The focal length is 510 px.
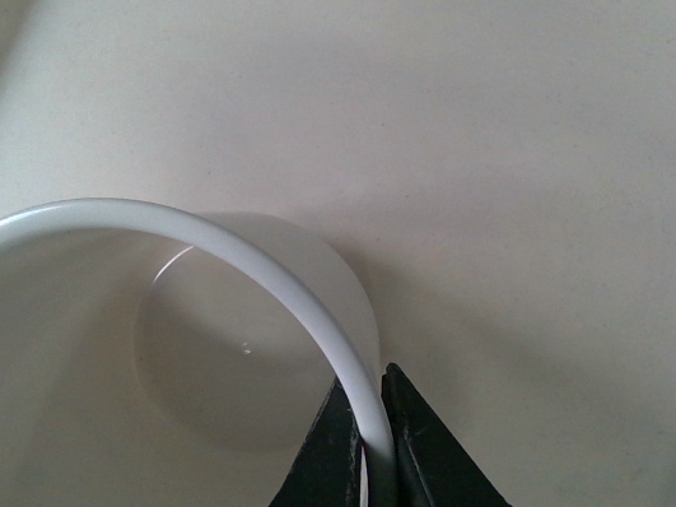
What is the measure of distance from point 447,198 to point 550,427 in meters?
0.084

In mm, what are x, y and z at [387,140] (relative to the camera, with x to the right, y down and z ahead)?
(17, -39, 177)

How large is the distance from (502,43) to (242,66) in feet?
0.299

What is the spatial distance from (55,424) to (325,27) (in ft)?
0.496

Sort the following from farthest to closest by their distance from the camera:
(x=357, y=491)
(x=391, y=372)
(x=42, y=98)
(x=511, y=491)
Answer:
(x=42, y=98) → (x=511, y=491) → (x=391, y=372) → (x=357, y=491)

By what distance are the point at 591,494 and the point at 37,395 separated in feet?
0.551

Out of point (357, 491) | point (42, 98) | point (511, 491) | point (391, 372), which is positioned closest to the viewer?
point (357, 491)

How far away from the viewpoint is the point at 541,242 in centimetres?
17.1

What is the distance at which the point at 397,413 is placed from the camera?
0.082 metres

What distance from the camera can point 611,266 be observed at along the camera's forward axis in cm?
16.9

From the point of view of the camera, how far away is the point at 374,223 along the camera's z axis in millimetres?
176

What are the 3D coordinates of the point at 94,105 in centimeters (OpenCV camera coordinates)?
(-9.0, -5.5, 18.6)

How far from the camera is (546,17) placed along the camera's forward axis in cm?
17.6

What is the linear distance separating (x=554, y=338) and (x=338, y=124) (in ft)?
0.339

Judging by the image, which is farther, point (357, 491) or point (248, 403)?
point (248, 403)

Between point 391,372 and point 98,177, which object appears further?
point 98,177

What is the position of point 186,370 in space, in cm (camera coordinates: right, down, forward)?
(-5.1, 3.9, 16.9)

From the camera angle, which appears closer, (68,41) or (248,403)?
(248,403)

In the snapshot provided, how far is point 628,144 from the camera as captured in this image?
0.560 ft

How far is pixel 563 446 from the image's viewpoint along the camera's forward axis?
0.166 m

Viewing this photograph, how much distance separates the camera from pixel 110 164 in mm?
184

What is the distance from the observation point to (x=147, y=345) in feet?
0.553

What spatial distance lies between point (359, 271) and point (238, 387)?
0.057 meters
